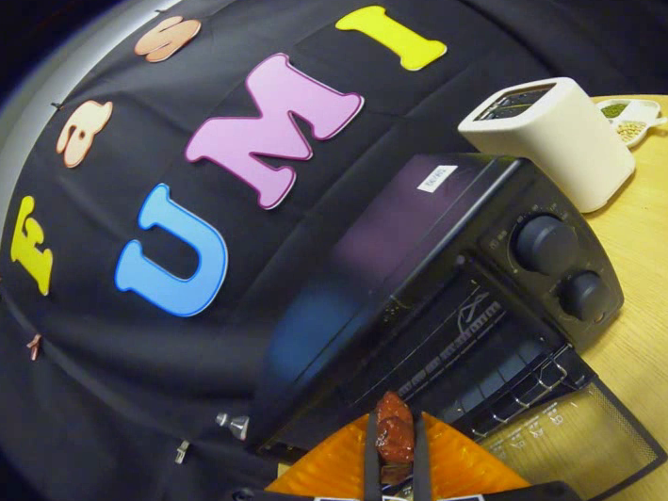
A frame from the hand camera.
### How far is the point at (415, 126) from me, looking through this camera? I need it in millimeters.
Maybe 633 mm.

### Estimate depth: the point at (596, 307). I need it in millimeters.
The point at (596, 307) sits about 139 mm away.

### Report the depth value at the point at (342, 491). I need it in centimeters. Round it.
I'd say 7 cm.

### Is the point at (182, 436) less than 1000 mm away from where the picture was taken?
Yes.

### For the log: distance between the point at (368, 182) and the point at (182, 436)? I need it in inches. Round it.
roughly 36 in

